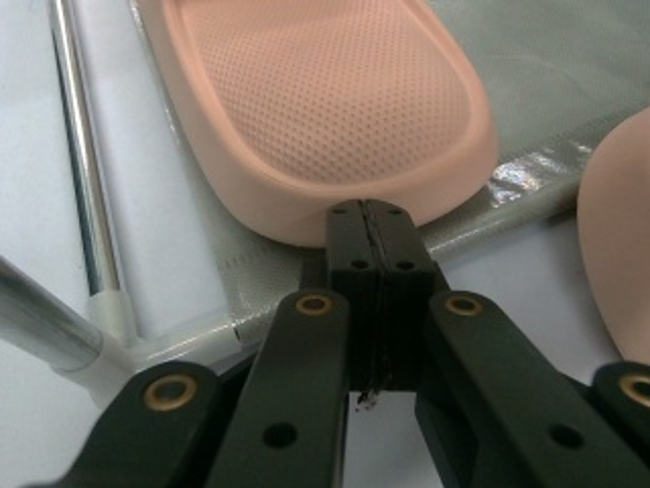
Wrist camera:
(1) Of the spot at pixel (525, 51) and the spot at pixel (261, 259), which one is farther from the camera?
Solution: the spot at pixel (525, 51)
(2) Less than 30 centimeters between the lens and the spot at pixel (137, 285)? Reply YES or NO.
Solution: YES
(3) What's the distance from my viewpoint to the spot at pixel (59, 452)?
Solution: 10.7 centimeters
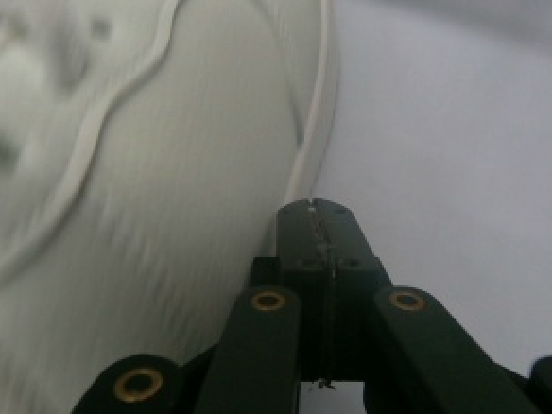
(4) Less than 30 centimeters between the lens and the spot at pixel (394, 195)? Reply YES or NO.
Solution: YES
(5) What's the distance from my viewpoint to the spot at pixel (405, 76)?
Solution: 15.7 centimeters
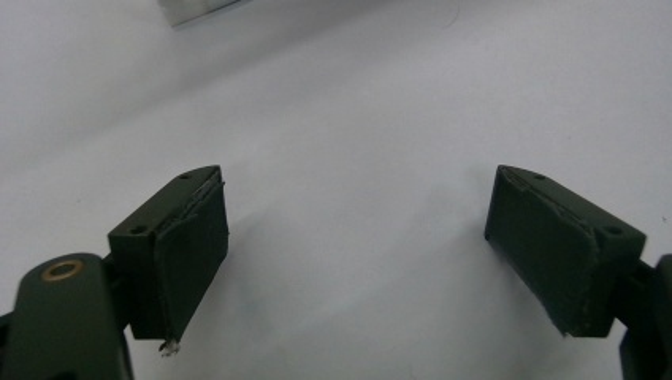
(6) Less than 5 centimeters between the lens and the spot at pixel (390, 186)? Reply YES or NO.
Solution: NO
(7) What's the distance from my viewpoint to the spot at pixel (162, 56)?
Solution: 15.2 centimeters
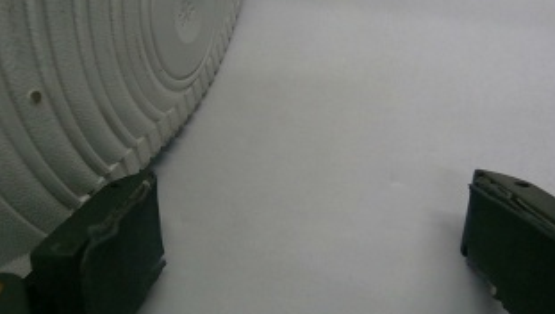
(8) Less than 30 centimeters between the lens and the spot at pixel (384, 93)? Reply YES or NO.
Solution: YES
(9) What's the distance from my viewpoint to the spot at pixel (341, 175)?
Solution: 11.6 centimeters
